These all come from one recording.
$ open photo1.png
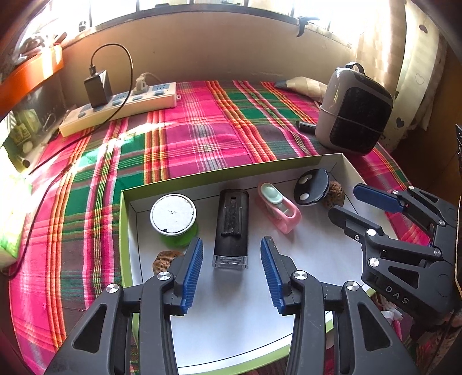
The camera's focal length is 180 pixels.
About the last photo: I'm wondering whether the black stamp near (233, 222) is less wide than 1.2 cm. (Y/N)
N
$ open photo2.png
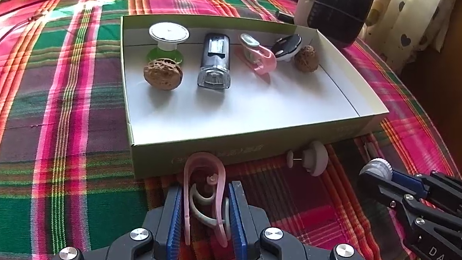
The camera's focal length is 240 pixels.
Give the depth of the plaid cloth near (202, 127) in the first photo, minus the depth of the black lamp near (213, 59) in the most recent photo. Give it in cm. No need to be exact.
4 cm
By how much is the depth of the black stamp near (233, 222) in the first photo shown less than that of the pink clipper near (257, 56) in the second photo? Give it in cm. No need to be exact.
8 cm
